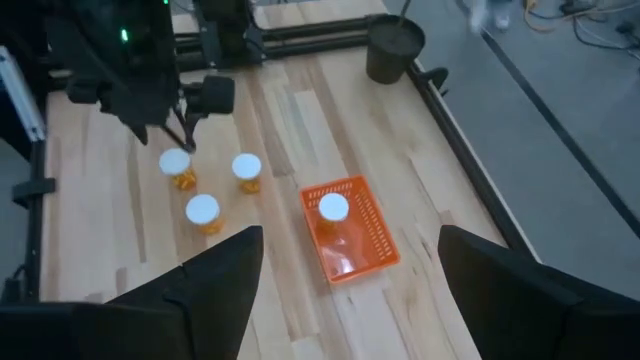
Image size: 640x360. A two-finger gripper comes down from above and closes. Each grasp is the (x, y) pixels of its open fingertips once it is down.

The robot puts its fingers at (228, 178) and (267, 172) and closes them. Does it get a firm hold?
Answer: Yes

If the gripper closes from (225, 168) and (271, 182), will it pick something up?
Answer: Yes

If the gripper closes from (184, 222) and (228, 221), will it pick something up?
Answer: Yes

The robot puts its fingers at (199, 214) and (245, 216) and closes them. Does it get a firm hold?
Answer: No

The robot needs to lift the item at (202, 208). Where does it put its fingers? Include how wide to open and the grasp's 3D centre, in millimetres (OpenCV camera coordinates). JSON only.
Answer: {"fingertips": [[185, 227], [226, 206]], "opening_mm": 66, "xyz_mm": [-174, 54, 493]}

